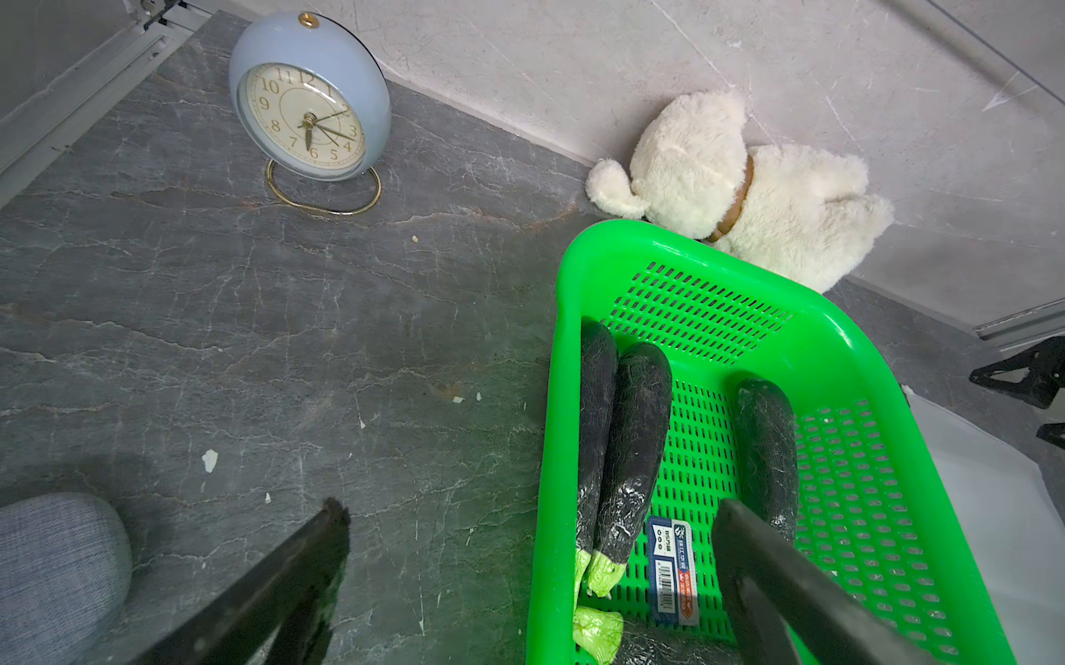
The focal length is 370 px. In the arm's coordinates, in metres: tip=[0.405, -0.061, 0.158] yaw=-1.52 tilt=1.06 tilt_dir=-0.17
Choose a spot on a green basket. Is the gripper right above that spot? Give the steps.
Green basket: pixel (734, 322)
Going straight down, the gripper lands at: (438, 547)
Gap right in the image ≈ 0.199 m
Gap up in the image ≈ 0.142 m
Image right, in the arm's axes = (cos(yaw), sin(yaw)) = (cos(-1.52), sin(-1.52)) = (0.051, -0.999)
Image up, in the arm's axes = (-sin(yaw), cos(yaw)) = (0.999, 0.051)
Move = gap right × image right + gap up × image up = 0.199 × (0.051, -0.999) + 0.142 × (0.999, 0.051) = (0.152, -0.192) m
Goal = tip + move = (0.405, -0.061) + (0.152, -0.192) = (0.557, -0.253) m
Length of the move = √(0.152² + (-0.192)²) = 0.245 m
Lined up (within 0.02 m)? 0.245 ≥ 0.02, so no
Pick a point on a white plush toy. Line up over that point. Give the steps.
White plush toy: pixel (778, 204)
Going straight down, the gripper lands at: (438, 547)
Gap right in the image ≈ 0.265 m
Gap up in the image ≈ 0.259 m
Image right, in the arm's axes = (cos(yaw), sin(yaw)) = (cos(-1.52), sin(-1.52)) = (0.051, -0.999)
Image up, in the arm's axes = (-sin(yaw), cos(yaw)) = (0.999, 0.051)
Move = gap right × image right + gap up × image up = 0.265 × (0.051, -0.999) + 0.259 × (0.999, 0.051) = (0.272, -0.252) m
Goal = tip + move = (0.405, -0.061) + (0.272, -0.252) = (0.677, -0.313) m
Length of the move = √(0.272² + (-0.252)²) = 0.371 m
Lined up before moving (within 0.02 m)? 0.371 ≥ 0.02, so no
